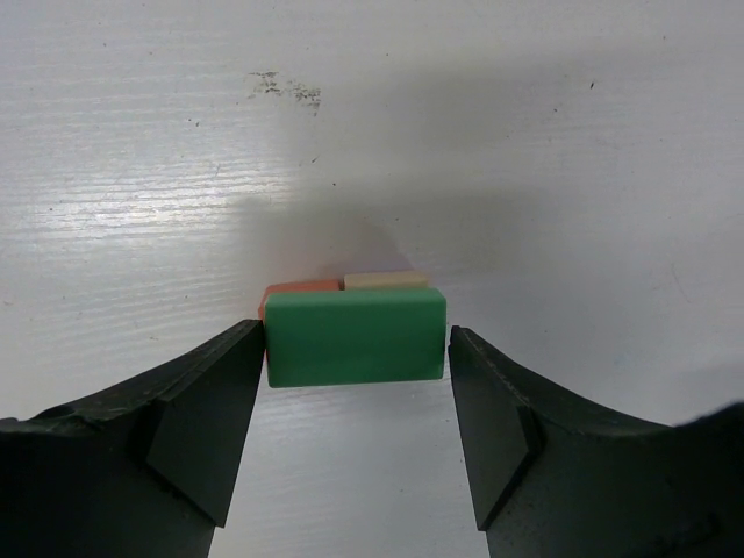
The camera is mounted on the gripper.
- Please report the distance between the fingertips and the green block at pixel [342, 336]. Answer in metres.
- 0.006 m
